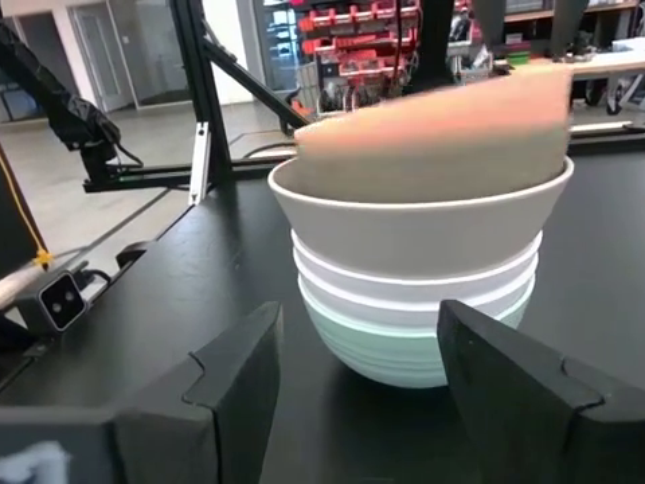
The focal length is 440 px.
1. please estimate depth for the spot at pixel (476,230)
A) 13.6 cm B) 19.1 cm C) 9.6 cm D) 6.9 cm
B) 19.1 cm
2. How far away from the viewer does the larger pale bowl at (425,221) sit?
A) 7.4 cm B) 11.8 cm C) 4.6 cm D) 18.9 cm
D) 18.9 cm
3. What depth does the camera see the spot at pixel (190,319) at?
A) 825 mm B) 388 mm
B) 388 mm
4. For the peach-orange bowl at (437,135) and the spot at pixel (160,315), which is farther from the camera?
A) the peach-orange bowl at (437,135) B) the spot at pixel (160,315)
B) the spot at pixel (160,315)
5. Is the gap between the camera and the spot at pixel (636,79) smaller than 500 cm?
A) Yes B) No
A) Yes
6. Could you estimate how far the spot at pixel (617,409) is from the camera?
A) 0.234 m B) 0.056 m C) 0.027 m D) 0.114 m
B) 0.056 m
